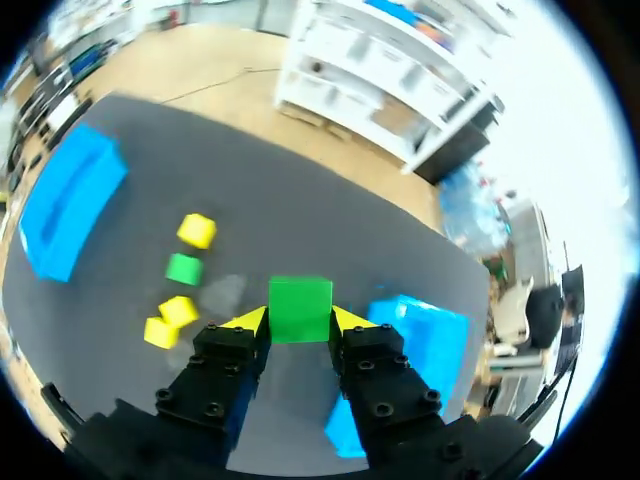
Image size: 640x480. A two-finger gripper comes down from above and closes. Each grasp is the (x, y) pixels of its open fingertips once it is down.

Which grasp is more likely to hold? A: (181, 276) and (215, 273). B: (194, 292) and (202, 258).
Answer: B

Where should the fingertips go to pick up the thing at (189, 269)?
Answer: [[169, 266], [208, 277]]

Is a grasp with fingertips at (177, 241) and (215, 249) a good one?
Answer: Yes

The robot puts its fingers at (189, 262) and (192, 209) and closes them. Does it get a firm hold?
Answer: No

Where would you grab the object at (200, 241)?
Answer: [[182, 227], [218, 241]]

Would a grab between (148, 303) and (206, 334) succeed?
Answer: Yes

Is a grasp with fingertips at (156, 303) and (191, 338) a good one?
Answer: Yes

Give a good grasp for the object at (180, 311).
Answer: [[159, 302], [186, 341]]

